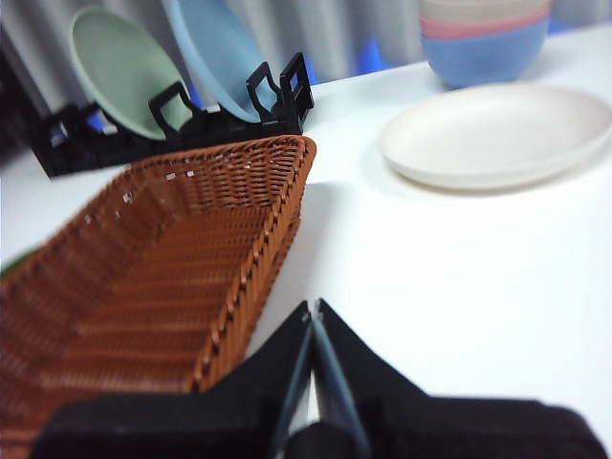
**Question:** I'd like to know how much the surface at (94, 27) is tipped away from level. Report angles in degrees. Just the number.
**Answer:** 90

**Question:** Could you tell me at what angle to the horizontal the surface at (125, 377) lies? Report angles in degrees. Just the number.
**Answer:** 0

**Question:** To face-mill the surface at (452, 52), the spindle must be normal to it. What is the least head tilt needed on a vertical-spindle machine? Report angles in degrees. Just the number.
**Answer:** 79

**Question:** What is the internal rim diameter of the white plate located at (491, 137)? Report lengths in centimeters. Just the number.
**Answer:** 19

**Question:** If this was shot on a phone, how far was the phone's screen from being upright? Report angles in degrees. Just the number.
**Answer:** 32

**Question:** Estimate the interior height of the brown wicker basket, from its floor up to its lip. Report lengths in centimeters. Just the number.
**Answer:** 6

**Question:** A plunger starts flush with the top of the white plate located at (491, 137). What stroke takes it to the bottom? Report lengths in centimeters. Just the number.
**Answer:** 2

